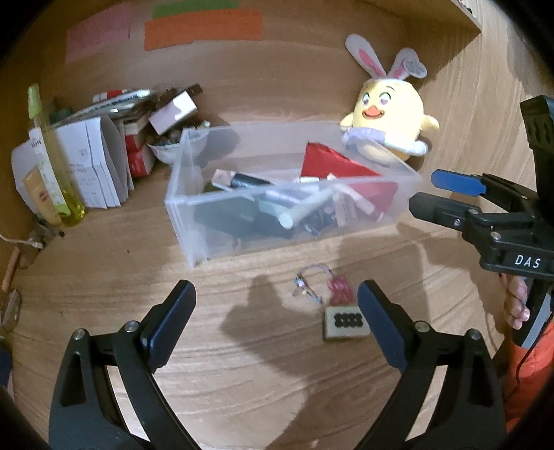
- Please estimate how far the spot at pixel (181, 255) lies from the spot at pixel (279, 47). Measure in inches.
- 14.8 in.
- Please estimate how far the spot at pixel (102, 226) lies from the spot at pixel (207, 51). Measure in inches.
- 12.8 in.
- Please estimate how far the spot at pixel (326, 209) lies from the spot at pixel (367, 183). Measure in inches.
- 1.8 in.
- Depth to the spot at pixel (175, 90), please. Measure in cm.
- 26.2 cm.
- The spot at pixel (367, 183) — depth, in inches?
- 7.2 in.
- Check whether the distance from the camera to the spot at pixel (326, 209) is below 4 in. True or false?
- False.
